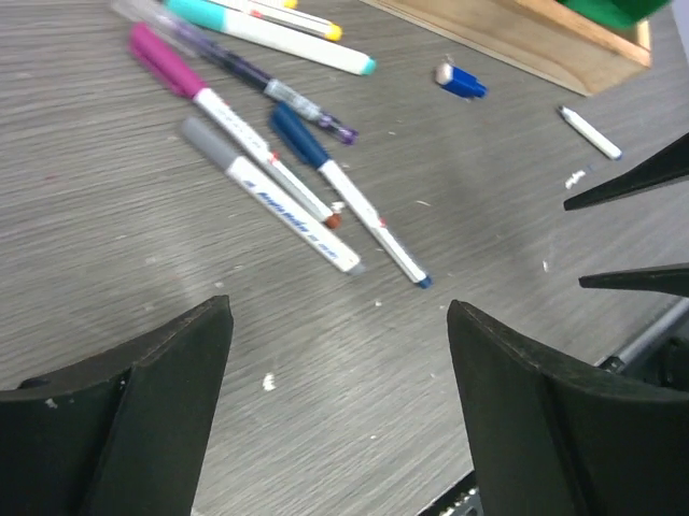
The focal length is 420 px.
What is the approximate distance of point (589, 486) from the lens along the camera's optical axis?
6.8 cm

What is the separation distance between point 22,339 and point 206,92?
14.1 centimetres

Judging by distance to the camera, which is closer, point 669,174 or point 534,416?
point 534,416

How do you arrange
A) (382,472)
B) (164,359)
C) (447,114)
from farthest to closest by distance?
(447,114)
(382,472)
(164,359)

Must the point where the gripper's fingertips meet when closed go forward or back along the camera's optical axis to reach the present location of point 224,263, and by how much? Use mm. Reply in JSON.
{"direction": "forward", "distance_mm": 69}

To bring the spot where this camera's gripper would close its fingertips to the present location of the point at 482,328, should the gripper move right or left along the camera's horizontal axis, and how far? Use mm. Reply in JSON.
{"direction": "right", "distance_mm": 39}

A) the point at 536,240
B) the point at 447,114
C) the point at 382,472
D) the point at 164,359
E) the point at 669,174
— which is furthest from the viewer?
the point at 536,240

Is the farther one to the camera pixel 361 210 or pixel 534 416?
pixel 361 210

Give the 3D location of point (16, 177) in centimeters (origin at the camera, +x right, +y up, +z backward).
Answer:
(-14.3, 3.6, -18.1)

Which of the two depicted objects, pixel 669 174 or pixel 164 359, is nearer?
pixel 164 359

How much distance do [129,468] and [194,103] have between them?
0.190 metres

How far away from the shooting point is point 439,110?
0.986 ft

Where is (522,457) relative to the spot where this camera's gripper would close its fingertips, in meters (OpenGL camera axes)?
(0.040, -0.025, 0.061)

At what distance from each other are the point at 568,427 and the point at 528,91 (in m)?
0.344

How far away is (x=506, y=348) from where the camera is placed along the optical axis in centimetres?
9.8

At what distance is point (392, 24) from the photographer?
29.0 centimetres

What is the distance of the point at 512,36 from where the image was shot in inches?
12.09

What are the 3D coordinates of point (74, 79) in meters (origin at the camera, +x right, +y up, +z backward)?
(-0.127, 0.085, -0.196)

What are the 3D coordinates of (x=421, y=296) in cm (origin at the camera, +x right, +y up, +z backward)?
(4.9, -2.4, -27.4)

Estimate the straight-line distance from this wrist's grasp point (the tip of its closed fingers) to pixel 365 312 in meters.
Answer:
0.106

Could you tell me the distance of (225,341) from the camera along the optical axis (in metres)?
0.142

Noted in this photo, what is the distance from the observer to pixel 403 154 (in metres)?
0.280

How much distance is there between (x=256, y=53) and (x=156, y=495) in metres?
0.226

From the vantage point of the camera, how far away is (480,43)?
317mm

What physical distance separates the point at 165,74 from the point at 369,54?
0.133 meters

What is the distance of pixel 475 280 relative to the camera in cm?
29.7

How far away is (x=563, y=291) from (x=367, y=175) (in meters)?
0.196
